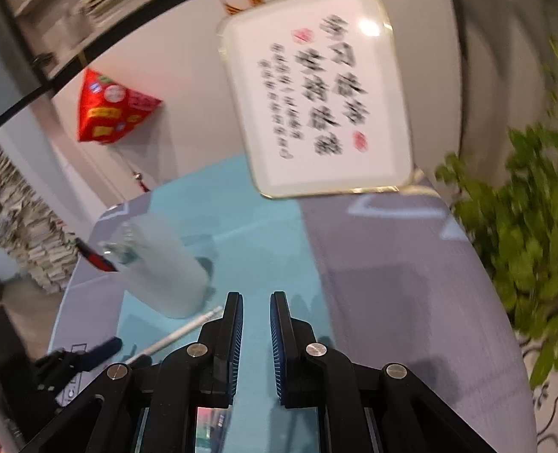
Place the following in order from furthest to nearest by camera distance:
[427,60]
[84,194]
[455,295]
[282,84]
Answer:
[84,194]
[427,60]
[282,84]
[455,295]

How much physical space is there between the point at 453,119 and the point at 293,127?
626 millimetres

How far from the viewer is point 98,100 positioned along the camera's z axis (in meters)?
0.40

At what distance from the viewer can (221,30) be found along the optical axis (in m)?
0.25

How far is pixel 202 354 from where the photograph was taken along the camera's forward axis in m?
0.07

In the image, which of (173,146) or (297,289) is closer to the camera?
(297,289)

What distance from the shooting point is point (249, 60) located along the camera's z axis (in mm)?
256

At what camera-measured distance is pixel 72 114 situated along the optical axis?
488 millimetres

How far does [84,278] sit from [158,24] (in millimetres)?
527

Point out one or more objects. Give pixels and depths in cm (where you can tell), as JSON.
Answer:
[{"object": "framed calligraphy board", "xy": [319, 90], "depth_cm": 25.1}, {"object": "white pen", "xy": [179, 333], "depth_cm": 23.8}, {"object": "potted plant", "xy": [537, 213]}, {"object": "cup", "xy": [161, 264], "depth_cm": 20.4}]

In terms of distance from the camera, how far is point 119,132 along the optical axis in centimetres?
47.6

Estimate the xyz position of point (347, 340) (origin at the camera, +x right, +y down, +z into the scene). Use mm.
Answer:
(55, 89, 189)

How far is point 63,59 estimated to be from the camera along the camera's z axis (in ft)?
1.41

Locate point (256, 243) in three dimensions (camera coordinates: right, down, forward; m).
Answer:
(-0.025, 0.019, 0.287)

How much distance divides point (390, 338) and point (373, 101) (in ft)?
0.73

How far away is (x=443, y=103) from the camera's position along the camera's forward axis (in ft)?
1.86

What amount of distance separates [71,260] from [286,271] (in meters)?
1.22

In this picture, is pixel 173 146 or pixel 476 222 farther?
pixel 173 146
